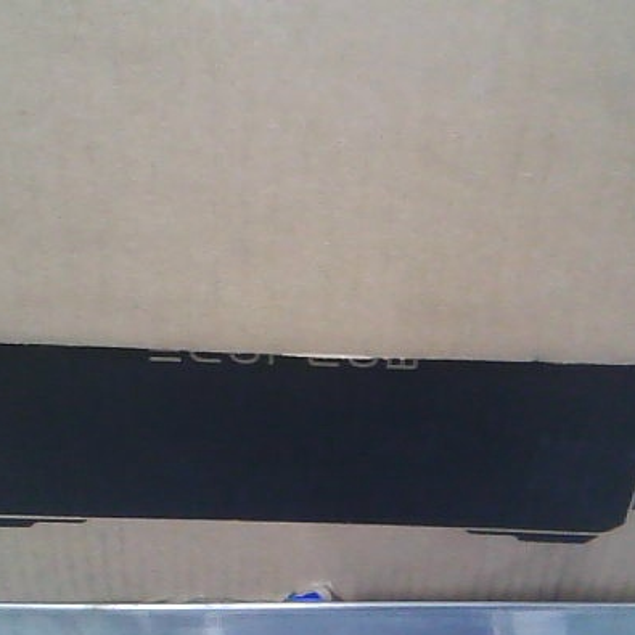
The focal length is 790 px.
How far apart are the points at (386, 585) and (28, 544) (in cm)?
13.1
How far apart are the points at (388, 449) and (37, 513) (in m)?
0.124
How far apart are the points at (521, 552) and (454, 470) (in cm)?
4.6
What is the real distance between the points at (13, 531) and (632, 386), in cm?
21.6
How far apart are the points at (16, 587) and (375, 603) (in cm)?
13.4
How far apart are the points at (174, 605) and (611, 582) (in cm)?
16.4
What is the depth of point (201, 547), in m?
0.283
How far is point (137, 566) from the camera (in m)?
0.289
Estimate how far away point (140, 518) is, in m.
0.278
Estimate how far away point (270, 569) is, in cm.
29.0
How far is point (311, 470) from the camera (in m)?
0.267
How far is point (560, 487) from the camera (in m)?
0.273
